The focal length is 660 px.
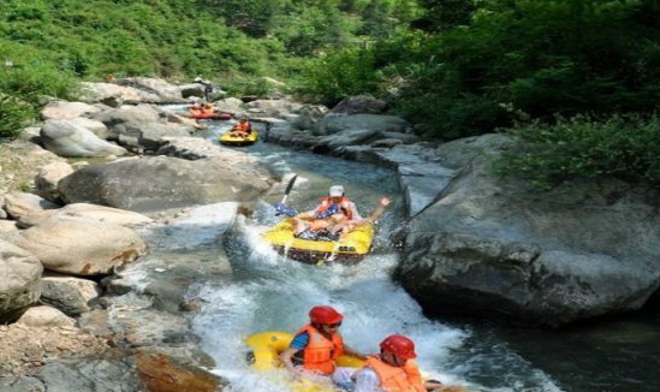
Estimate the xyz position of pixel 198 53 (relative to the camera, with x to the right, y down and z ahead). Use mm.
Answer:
(-7758, -8432, 39034)

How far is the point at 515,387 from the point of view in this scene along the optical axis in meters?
5.22

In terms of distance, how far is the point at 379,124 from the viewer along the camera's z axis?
16343mm

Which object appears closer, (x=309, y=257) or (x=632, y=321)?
(x=632, y=321)

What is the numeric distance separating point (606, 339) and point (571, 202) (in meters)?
1.85

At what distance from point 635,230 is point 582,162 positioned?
911 millimetres

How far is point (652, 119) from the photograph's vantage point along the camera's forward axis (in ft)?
26.3

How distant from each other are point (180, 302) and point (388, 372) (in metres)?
2.48

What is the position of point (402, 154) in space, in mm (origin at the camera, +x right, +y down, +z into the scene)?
(1424, -821, 13133)

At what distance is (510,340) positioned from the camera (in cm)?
607

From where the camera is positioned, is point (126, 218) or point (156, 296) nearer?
point (156, 296)

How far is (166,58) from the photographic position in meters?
37.4

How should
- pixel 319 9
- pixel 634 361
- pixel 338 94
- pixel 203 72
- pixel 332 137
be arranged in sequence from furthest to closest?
1. pixel 319 9
2. pixel 203 72
3. pixel 338 94
4. pixel 332 137
5. pixel 634 361

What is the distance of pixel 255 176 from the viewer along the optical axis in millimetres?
11546

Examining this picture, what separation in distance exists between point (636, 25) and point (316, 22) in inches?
1549

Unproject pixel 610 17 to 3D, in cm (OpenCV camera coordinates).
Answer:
(440, -281, 1048)

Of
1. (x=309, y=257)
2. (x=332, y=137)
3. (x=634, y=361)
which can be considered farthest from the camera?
(x=332, y=137)

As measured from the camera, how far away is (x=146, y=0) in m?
44.4

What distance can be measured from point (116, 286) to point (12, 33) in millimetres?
31980

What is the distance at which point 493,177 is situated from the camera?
26.7 feet

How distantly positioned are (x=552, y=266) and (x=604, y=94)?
17.4 feet

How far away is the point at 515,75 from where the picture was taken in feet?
40.7

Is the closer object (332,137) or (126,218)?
(126,218)
